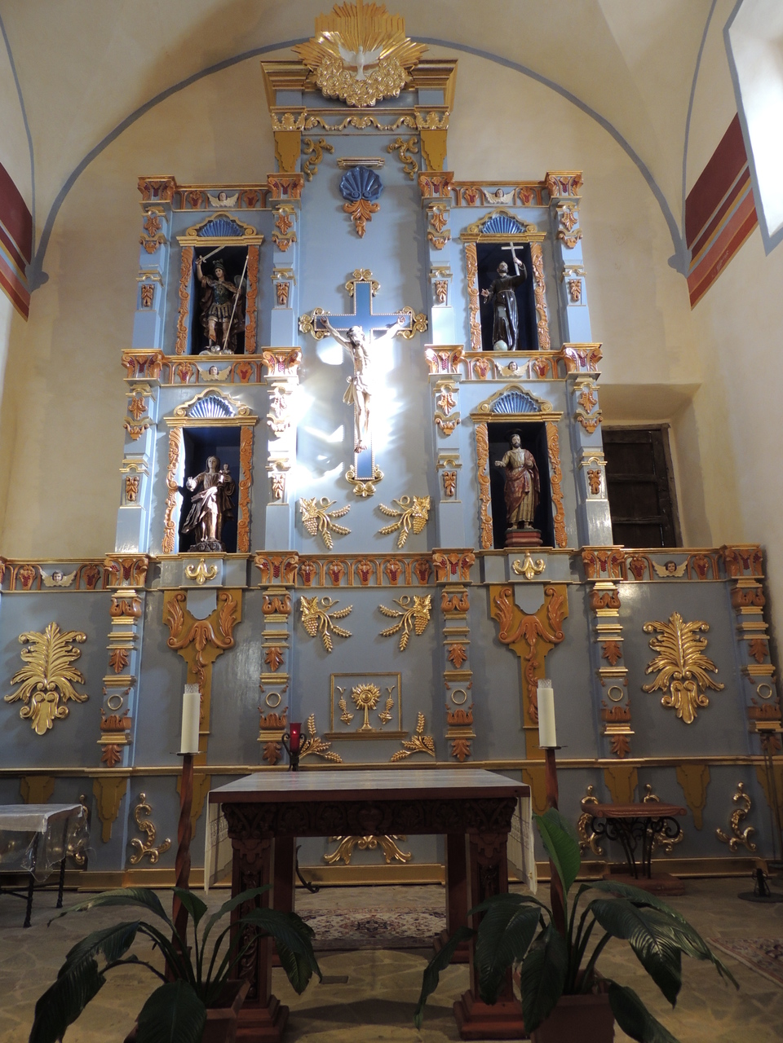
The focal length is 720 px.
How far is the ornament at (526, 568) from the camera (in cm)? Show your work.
Edge pixels: (514, 560), (540, 573)
True span ≈ 25.9 cm
Span in pixels = √((540 − 514)² + (573 − 560)²) = 29 px
Depth = focal length × true span / span in pixels = 720 × 25.9 / 29 = 643.0 cm
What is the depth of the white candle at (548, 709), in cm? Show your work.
Edge pixels: (544, 679), (548, 747)
True span ≈ 34.3 cm
Span in pixels = √((548 − 544)² + (747 − 679)²) = 68 px
Depth = focal length × true span / span in pixels = 720 × 34.3 / 68 = 363.2 cm
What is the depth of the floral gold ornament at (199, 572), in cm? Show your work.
Edge pixels: (187, 578), (217, 565)
True span ≈ 29.2 cm
Span in pixels = √((217 − 187)² + (578 − 565)²) = 33 px
Depth = focal length × true span / span in pixels = 720 × 29.2 / 33 = 637.1 cm
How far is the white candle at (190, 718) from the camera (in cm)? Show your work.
Edge pixels: (192, 683), (189, 754)
True span ≈ 35.0 cm
Span in pixels = √((192 − 189)² + (754 − 683)²) = 71 px
Depth = focal length × true span / span in pixels = 720 × 35.0 / 71 = 354.9 cm
